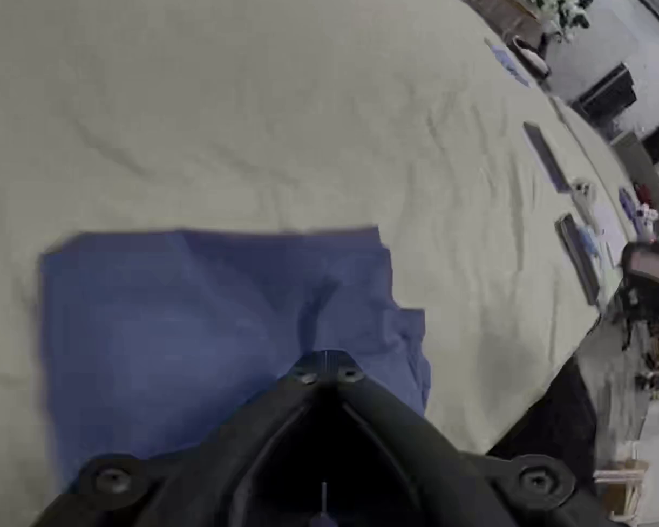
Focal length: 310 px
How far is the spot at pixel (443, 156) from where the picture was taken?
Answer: Around 338 mm.
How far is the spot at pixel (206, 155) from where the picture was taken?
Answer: Around 206 mm.
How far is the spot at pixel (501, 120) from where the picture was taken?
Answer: Around 464 mm.
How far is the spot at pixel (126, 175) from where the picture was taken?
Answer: Around 173 mm.
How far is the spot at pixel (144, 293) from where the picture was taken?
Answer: Around 161 mm.
